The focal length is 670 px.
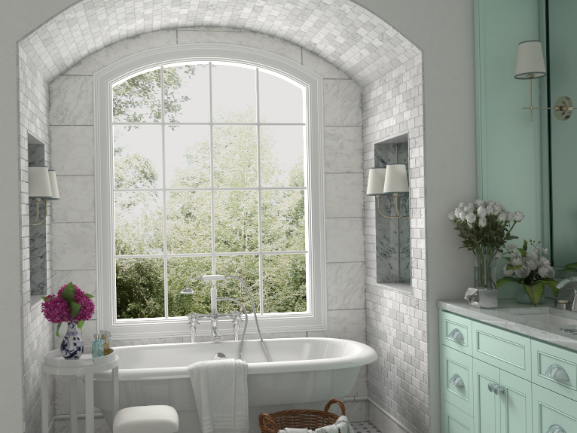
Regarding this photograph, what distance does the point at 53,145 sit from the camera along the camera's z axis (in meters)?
5.01

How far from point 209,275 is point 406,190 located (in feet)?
5.29

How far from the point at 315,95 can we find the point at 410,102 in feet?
3.61

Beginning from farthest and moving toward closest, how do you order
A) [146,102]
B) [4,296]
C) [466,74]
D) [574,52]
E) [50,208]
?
[146,102] → [50,208] → [466,74] → [574,52] → [4,296]

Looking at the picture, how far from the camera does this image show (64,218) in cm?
503

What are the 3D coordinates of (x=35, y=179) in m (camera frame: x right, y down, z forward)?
(-1.61, -0.23, 4.15)

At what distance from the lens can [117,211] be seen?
1005 centimetres

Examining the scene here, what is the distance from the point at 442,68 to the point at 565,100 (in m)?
0.76

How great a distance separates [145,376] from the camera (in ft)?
13.4

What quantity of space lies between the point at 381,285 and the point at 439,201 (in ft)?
3.38

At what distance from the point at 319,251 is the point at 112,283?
1661mm

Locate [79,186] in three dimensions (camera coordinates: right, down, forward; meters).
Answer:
(-1.61, -0.23, 5.05)

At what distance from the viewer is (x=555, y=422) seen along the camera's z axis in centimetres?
316

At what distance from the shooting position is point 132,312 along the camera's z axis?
33.1 ft

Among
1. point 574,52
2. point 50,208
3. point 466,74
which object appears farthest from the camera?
point 50,208

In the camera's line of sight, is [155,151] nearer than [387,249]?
No

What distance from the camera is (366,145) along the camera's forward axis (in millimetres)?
5442

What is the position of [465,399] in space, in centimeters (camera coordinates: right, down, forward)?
(104, 108, 402)

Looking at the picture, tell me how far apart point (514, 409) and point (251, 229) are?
23.8 ft

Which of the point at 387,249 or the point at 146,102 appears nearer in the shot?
the point at 387,249

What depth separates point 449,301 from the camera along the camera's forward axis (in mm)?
4294

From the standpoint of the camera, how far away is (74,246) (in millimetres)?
5042

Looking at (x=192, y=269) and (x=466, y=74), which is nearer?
(x=466, y=74)
